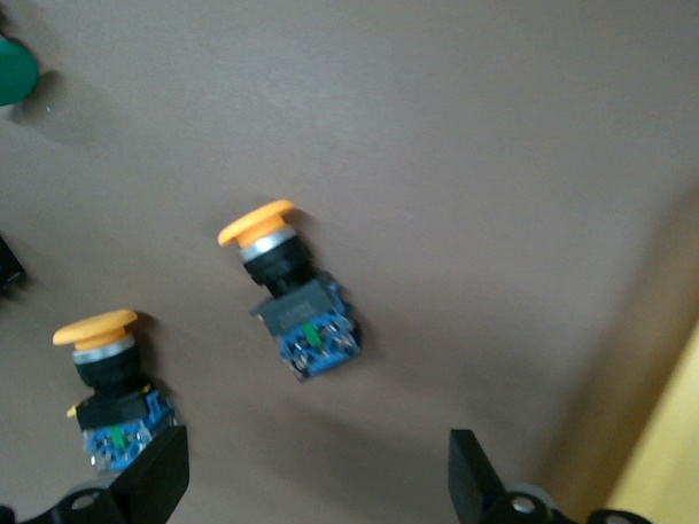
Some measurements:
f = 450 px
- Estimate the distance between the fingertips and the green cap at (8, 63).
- 23 cm
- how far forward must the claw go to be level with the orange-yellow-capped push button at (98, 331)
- 5 cm
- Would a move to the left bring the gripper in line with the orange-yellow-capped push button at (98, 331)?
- yes
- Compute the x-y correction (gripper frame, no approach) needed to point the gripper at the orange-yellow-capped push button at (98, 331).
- left 11 cm; up 3 cm
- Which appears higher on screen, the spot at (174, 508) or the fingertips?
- the fingertips
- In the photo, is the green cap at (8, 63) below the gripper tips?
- no
